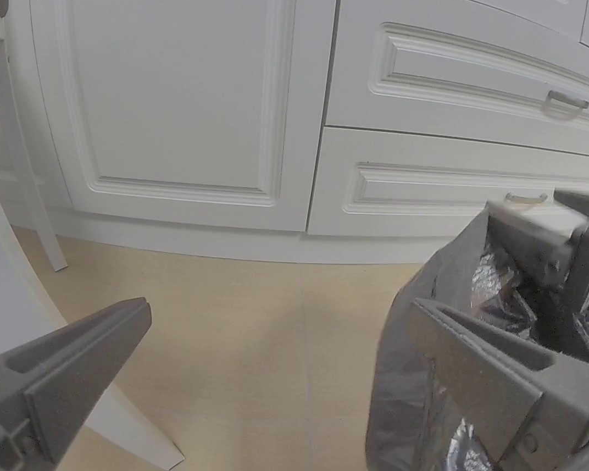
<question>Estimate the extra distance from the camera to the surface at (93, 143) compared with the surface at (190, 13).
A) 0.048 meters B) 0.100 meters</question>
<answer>B</answer>
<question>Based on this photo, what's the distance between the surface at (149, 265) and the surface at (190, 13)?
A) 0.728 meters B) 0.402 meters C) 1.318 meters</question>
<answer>B</answer>
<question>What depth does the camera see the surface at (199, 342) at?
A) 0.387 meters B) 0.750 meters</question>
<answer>A</answer>
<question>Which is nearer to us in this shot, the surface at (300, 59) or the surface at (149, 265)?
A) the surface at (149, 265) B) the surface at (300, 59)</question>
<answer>B</answer>
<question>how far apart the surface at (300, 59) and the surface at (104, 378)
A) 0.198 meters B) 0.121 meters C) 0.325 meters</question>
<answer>C</answer>
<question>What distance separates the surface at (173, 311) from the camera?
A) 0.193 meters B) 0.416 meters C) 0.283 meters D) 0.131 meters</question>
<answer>B</answer>
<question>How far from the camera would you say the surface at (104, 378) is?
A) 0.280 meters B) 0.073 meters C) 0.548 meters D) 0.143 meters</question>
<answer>B</answer>
